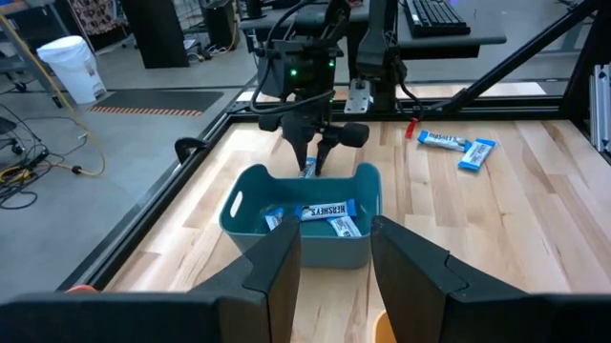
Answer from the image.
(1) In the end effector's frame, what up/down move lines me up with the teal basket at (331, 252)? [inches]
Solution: You'd move 6.2in down.
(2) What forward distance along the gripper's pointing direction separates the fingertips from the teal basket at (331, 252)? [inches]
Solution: I'd say 8.6in.
